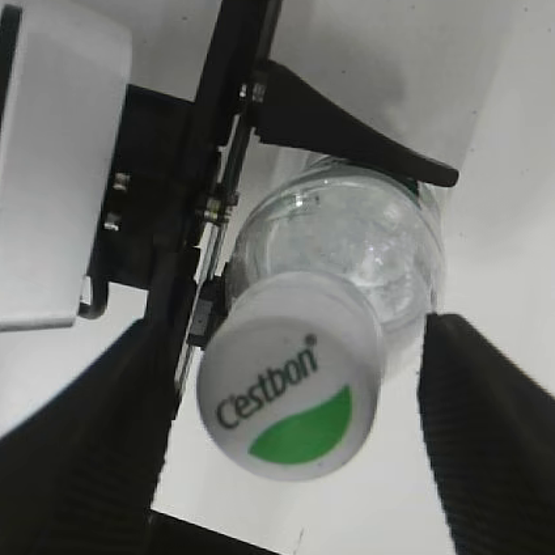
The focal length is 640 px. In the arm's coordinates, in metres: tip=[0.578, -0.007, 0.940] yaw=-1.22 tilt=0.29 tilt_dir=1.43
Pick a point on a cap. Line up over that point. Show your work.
Cap: pixel (291, 376)
Going straight down, the gripper lands at: (296, 363)
Offset right in the image ~ 0.002 m
Offset up in the image ~ 0.005 m (measured parallel to the ground, though from here the point appears below the landing spot)
Image right, in the arm's axes = (cos(yaw), sin(yaw)) = (cos(-1.22), sin(-1.22)) = (0.344, -0.939)
Image up, in the arm's axes = (-sin(yaw), cos(yaw)) = (0.939, 0.344)
Move = offset right * image right + offset up * image up = 0.002 * (0.344, -0.939) + 0.005 * (0.939, 0.344) = (0.005, 0.000) m
Target = tip + move = (0.578, -0.007) + (0.005, 0.000) = (0.583, -0.007) m
Distance to move = sqrt(0.005**2 + 0.000**2) = 0.005 m
Already lined up (within 0.02 m)? 0.005 < 0.02, so yes
